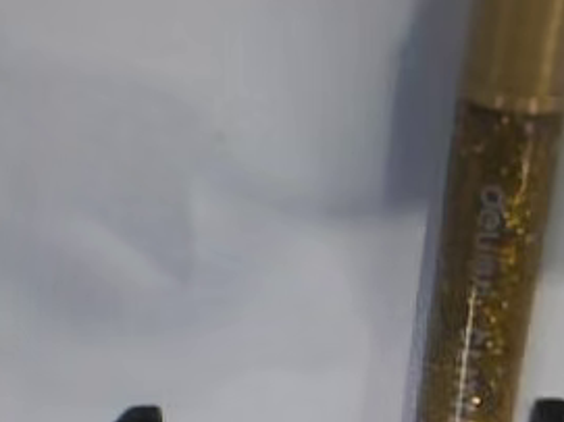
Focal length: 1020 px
What's the 3D distance pixel (98, 9) to pixel (186, 416)? Use inches. Format: JSON

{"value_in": 2.7}

Tell me the distance between the camera and pixel (186, 416). Use inches. Format: JSON

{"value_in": 6.8}

Estimate how far pixel (171, 341) lies from pixel (481, 38) in the physical scene. Use inches. Format: JSON

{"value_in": 2.9}

Pixel (500, 63) or pixel (98, 9): which one is nearer the camera? Format: JSON

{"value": "pixel (500, 63)"}

which is nearer, pixel (171, 341) or pixel (481, 38)
Format: JSON

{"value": "pixel (481, 38)"}

So how far away from us is pixel (148, 302) in this picture? Use inches. Format: JSON

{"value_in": 6.6}

Give me the depth of pixel (284, 385). Use inches. Format: JSON

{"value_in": 6.6}

Compute the norm of the vector from pixel (500, 63) to pixel (284, 385). Use inches. Format: JSON

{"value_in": 2.6}

